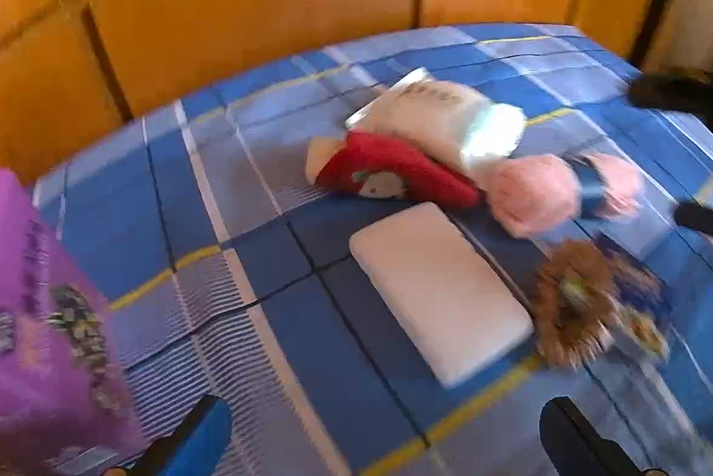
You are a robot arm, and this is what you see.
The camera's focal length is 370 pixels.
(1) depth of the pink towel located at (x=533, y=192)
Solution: It's roughly 20.3 cm from the lens.
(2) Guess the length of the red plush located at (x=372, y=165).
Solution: 10.4 cm, roughly.
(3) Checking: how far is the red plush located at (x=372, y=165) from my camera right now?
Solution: Estimated at 21.2 cm.
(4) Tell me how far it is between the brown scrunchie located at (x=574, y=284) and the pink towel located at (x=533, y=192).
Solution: That's roughly 6.3 cm.
